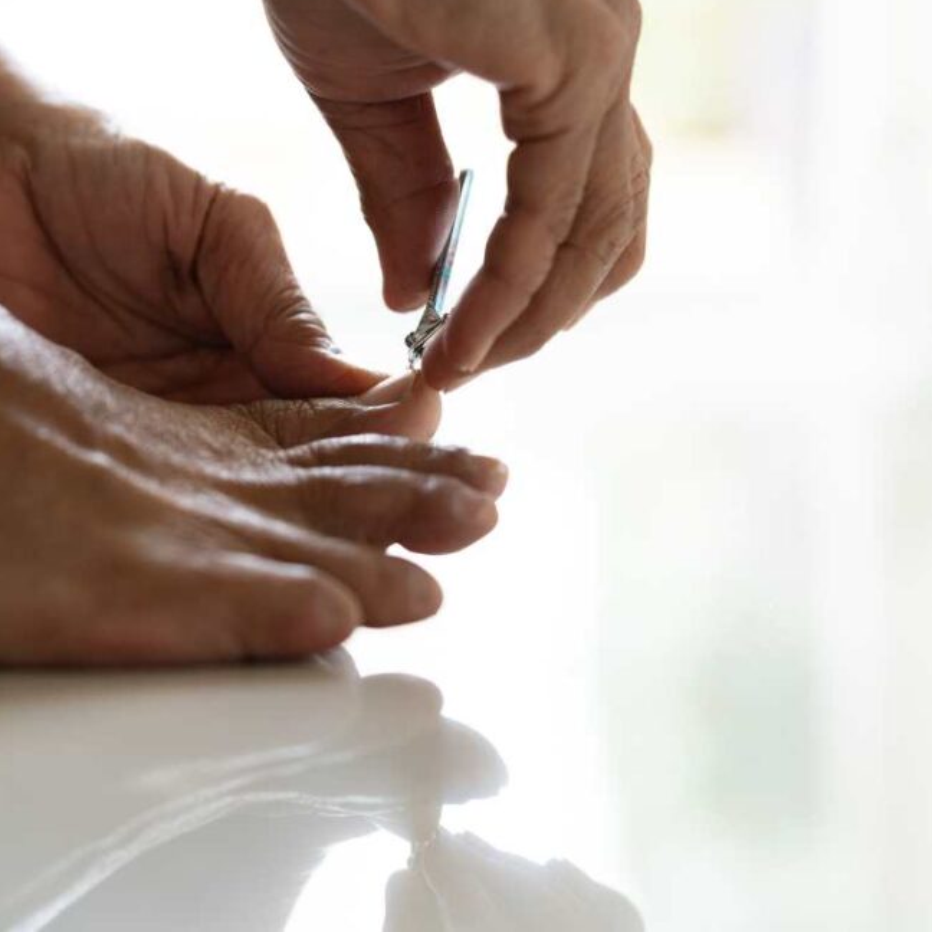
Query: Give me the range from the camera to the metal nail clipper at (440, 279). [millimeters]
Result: 643
